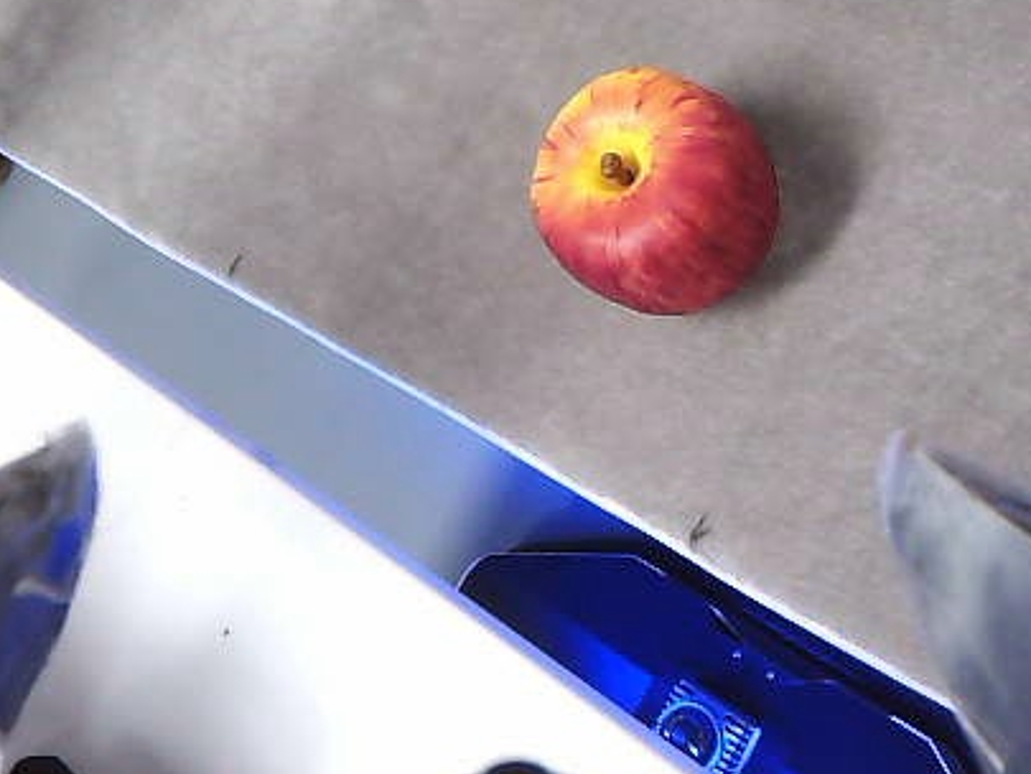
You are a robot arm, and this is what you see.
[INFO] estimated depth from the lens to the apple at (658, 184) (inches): 13
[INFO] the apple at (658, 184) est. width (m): 0.07
